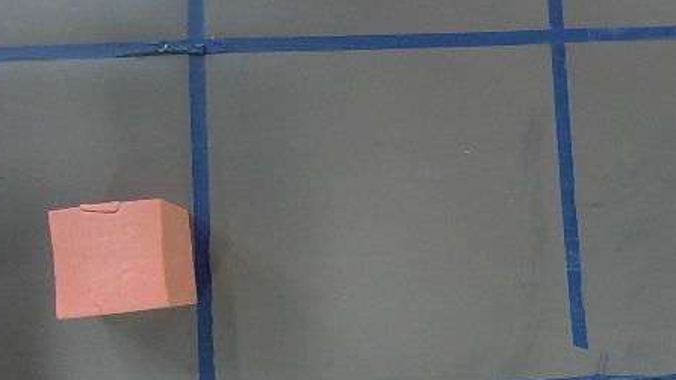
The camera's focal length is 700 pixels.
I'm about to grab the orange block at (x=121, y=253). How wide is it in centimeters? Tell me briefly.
Roughly 7.4 centimeters.
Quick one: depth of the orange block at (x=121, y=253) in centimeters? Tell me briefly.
Estimated at 38.7 centimeters.
